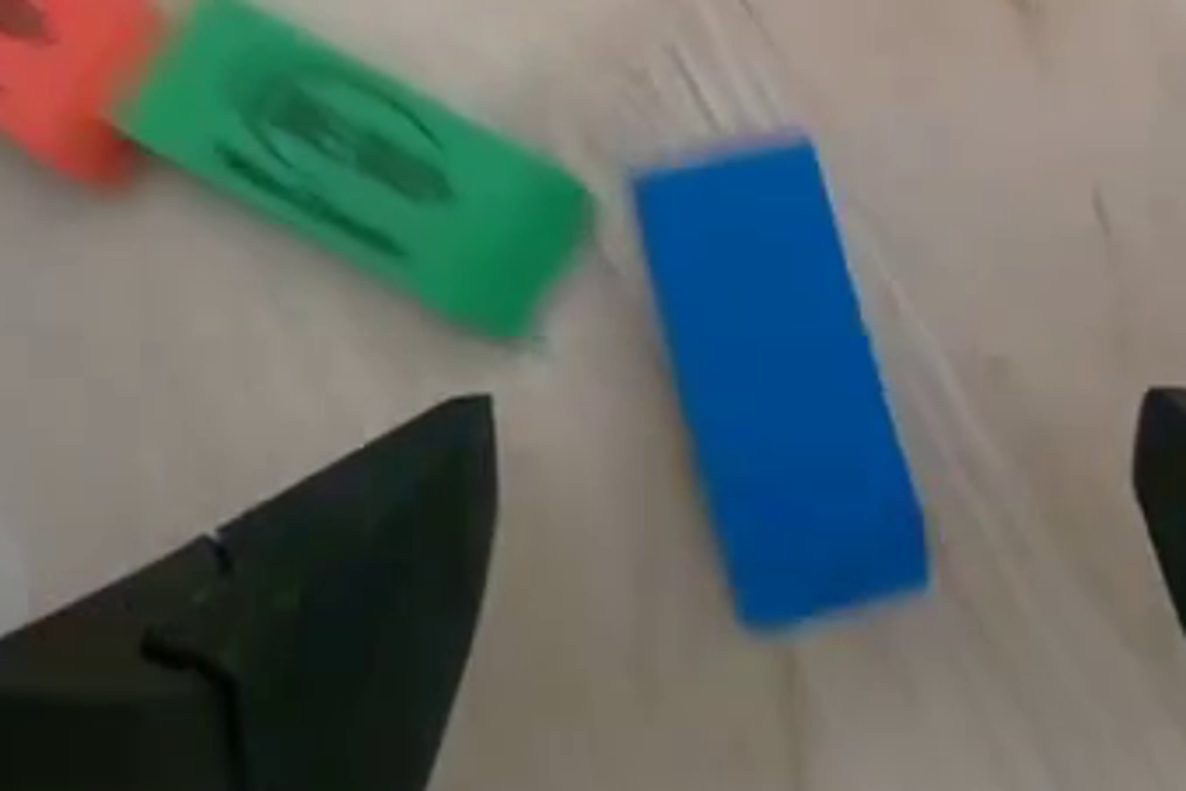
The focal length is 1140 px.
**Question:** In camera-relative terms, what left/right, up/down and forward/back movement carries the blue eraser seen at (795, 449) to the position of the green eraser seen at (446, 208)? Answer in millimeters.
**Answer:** left 37 millimeters, then up 25 millimeters, then forward 3 millimeters

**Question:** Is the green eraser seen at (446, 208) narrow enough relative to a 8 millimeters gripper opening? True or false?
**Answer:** false

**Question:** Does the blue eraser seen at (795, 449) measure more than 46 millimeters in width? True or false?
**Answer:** false

